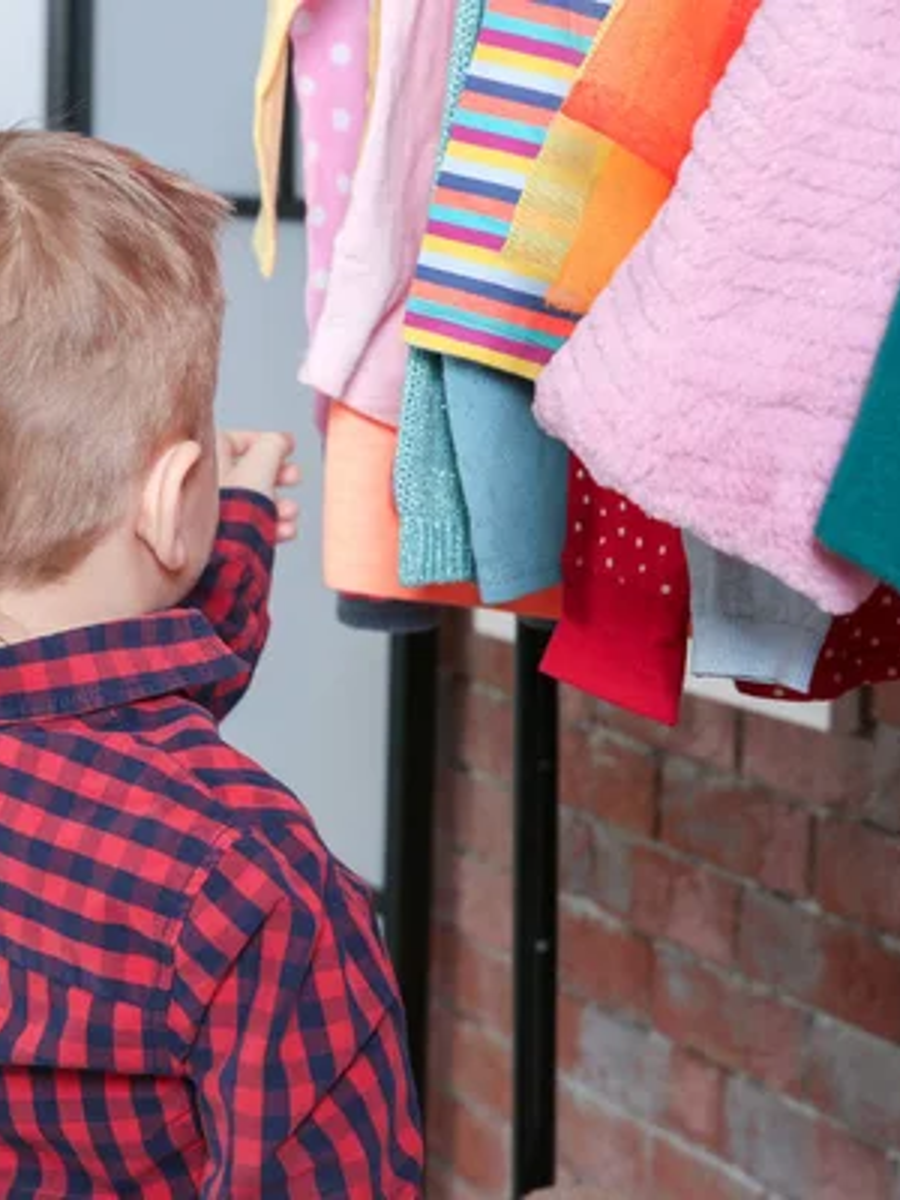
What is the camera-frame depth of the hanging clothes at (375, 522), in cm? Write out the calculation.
Edge pixels: (326, 585), (560, 585)
True size across the line of sight ≈ 13.3 cm
Size in pixels = 560 − 326 = 234 px
Focal length ≈ 2220 px
Depth = focal length × true size / size in pixels = 2220 × 13.3 / 234 = 126.2 cm
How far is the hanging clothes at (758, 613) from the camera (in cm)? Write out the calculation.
Edge pixels: (694, 536), (695, 678)
True size across the line of sight ≈ 6.4 cm
Size in pixels = √((695 − 694)² + (678 − 536)²) = 142 px
Depth = focal length × true size / size in pixels = 2220 × 6.4 / 142 = 100.1 cm
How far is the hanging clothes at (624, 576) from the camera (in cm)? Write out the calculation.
Edge pixels: (572, 459), (674, 724)
True size across the line of sight ≈ 14.1 cm
Size in pixels = √((674 − 572)² + (724 − 459)²) = 284 px
Depth = focal length × true size / size in pixels = 2220 × 14.1 / 284 = 110.2 cm
